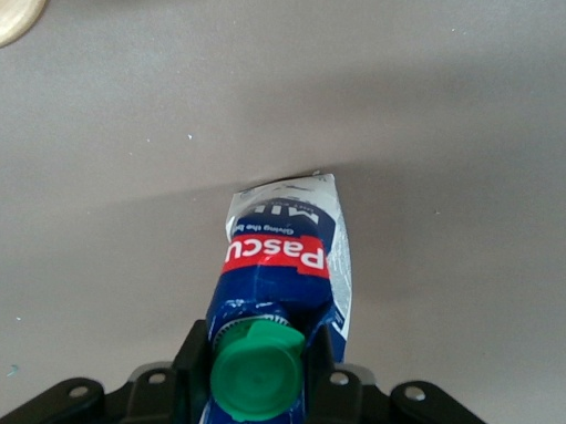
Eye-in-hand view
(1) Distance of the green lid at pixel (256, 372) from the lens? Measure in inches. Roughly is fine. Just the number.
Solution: 5
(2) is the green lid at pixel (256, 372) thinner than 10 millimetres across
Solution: Nope.
